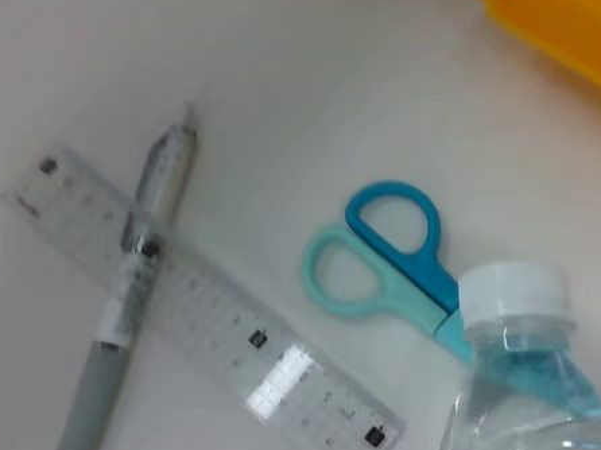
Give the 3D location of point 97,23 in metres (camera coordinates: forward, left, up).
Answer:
(0.333, 0.080, 0.080)

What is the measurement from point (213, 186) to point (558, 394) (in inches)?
5.83

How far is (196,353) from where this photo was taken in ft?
0.904

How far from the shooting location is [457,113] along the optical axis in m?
0.291

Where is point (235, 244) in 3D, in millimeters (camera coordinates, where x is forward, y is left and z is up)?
(289, 23, -7)

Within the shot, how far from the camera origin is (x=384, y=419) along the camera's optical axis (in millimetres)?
258

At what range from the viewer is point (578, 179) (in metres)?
0.274

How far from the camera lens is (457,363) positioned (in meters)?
0.260

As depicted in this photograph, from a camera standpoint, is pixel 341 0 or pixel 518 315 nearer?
pixel 518 315

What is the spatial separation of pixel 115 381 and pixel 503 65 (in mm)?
175

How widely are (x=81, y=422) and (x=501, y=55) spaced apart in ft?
0.634

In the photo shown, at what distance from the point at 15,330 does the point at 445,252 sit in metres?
0.151

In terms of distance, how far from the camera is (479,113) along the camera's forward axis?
290 mm

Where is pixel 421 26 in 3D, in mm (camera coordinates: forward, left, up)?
(306, -45, 75)

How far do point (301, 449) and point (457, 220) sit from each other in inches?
3.63

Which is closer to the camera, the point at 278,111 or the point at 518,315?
the point at 518,315

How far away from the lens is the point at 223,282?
0.282m

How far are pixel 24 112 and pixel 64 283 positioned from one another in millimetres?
74

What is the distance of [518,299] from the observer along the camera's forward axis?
0.678ft

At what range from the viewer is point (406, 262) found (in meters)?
0.270
